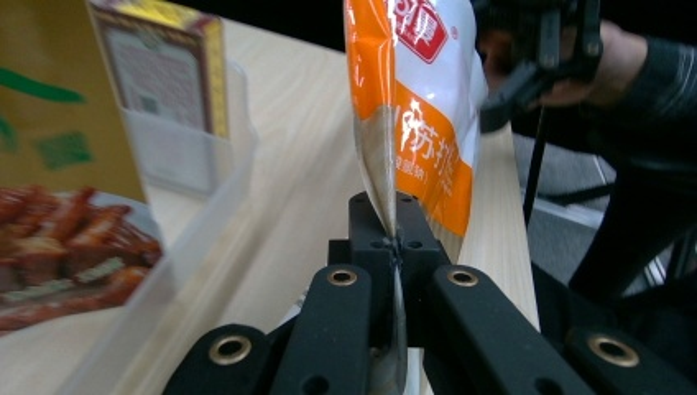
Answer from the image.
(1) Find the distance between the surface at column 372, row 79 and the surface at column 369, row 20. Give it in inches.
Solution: About 0.6 in, straight-line.
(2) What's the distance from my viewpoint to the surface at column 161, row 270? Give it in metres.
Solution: About 0.166 m.
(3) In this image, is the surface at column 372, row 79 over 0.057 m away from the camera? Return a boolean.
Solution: true
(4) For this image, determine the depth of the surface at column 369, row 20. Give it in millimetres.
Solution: Estimated at 95 mm.
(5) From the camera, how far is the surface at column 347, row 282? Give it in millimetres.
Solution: I'd say 70 mm.
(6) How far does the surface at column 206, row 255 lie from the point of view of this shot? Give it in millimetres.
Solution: The surface at column 206, row 255 sits about 230 mm away.
